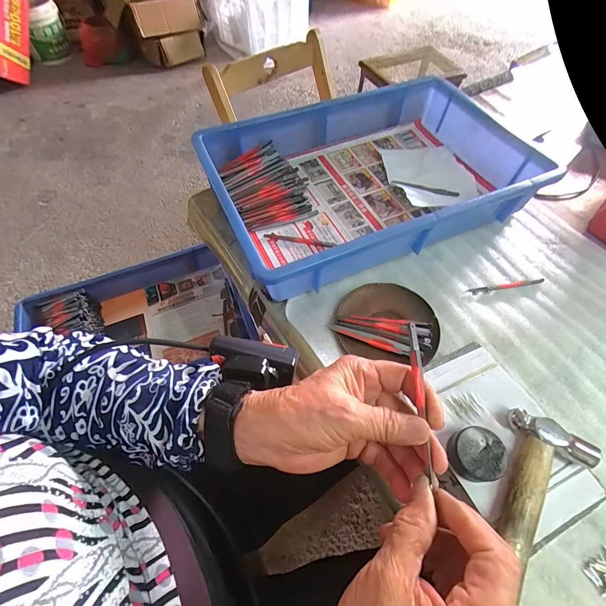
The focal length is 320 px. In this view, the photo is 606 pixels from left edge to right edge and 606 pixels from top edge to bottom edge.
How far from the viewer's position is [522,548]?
0.714 feet

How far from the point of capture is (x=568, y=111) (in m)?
0.659

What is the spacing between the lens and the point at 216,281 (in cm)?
76.6

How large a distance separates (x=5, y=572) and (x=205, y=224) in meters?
0.407

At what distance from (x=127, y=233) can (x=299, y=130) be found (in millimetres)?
953

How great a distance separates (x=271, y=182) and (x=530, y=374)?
40.8 centimetres

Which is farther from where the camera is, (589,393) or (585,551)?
(589,393)

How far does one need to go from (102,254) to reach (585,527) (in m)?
1.348

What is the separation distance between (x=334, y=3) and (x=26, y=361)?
281.3cm

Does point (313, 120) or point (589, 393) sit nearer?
point (589, 393)

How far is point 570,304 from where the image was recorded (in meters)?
0.396

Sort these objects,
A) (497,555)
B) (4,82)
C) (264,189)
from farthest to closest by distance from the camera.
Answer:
(4,82) > (264,189) > (497,555)

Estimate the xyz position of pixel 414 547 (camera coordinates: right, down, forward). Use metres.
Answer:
(0.060, 0.130, 0.172)

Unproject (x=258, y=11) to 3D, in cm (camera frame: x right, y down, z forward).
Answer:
(-21.7, -141.3, 156.6)

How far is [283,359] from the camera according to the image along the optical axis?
25.1 centimetres

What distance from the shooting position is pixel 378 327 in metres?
0.360

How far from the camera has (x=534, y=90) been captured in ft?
2.247

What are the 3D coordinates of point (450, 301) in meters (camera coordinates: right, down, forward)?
(0.183, -0.002, 0.399)

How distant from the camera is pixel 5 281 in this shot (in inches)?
43.63

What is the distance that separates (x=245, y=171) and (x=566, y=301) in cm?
46.3

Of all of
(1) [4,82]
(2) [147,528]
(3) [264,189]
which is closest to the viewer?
(2) [147,528]

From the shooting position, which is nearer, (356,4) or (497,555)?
(497,555)

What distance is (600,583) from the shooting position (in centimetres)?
26.4
